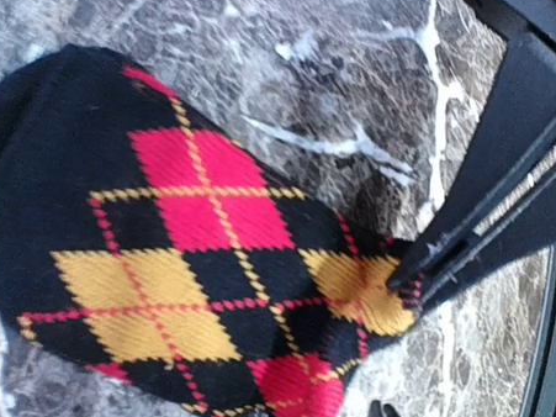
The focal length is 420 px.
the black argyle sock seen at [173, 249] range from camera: 118 millimeters
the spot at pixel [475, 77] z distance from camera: 189 millimeters
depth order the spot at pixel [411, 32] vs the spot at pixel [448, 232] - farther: the spot at pixel [411, 32]
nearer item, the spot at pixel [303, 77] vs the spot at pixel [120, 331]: the spot at pixel [120, 331]
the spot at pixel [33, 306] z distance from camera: 105 millimeters
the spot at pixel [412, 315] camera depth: 114 millimeters
